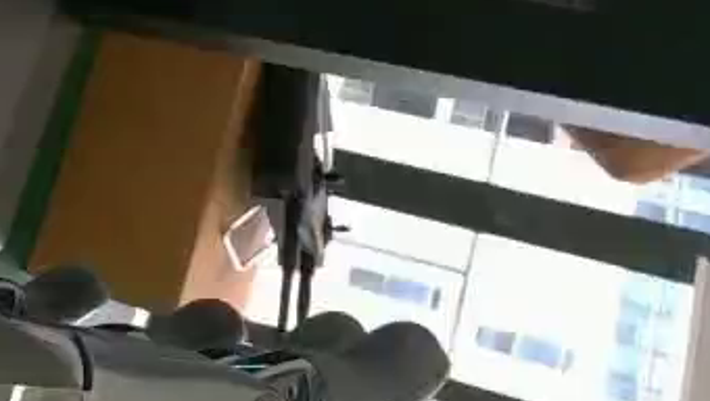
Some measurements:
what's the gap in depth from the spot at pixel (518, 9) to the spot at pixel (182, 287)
about 11.5 centimetres
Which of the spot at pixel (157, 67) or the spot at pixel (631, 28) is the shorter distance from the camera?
the spot at pixel (631, 28)
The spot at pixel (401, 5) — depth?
about 48.1 centimetres
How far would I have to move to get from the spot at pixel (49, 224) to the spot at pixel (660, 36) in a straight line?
about 39.0 centimetres
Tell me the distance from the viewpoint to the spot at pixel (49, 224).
about 59.3 centimetres
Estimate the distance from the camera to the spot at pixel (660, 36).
about 46.7 centimetres
